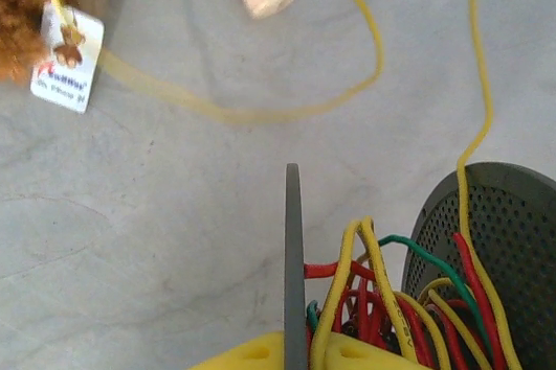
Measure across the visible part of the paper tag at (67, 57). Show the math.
True size ≈ 5.4 cm
Endpoints: (59, 103), (76, 9)
Apparent size = √((76 − 59)² + (103 − 9)²) = 96 px
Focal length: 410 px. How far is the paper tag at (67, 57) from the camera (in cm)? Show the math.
Depth = focal length × true size ÷ apparent size = 410 × 5.4 ÷ 96 = 23.1 cm
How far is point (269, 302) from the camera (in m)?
0.27
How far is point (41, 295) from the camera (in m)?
0.24
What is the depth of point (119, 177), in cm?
24.9
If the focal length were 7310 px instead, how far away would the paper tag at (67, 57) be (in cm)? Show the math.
Depth = focal length × true size ÷ apparent size = 7310 × 5.4 ÷ 96 = 411.2 cm
